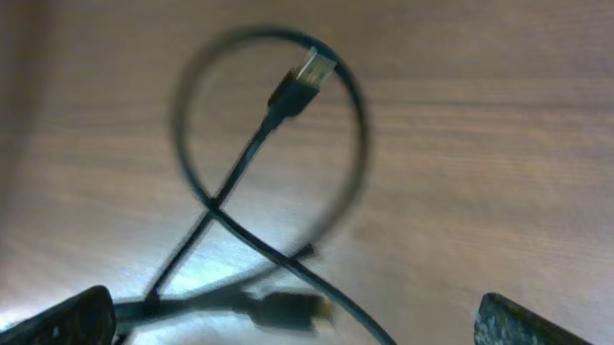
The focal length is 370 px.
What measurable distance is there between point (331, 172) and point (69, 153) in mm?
452

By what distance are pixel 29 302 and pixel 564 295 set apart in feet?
2.648

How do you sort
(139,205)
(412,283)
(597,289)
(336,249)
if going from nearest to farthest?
1. (597,289)
2. (412,283)
3. (336,249)
4. (139,205)

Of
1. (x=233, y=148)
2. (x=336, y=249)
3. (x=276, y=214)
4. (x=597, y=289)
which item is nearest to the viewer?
(x=597, y=289)

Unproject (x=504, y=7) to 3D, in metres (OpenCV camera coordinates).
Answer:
(0.123, -0.103, 0.233)

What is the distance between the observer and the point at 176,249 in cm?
42.0

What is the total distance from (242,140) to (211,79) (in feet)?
0.248

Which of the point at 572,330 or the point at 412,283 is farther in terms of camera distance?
the point at 412,283

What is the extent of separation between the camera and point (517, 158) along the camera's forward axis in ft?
0.765

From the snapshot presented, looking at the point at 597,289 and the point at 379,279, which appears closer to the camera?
the point at 597,289

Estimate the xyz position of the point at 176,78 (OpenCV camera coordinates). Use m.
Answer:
(-0.145, -0.104, 0.408)

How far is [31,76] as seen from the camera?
61.4cm

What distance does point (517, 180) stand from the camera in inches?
9.21

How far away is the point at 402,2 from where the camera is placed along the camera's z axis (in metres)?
0.268

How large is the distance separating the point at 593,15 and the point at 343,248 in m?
0.219

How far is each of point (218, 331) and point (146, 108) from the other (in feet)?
0.881

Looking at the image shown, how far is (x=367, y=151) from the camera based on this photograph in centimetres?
28.8

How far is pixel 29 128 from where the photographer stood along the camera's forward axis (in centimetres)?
62.5

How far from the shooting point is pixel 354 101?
29.2 centimetres

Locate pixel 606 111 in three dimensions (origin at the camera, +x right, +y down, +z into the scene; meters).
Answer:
(0.166, -0.034, 0.209)

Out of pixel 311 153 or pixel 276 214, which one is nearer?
pixel 311 153

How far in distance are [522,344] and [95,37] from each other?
0.578 m

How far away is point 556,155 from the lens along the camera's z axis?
0.222 meters
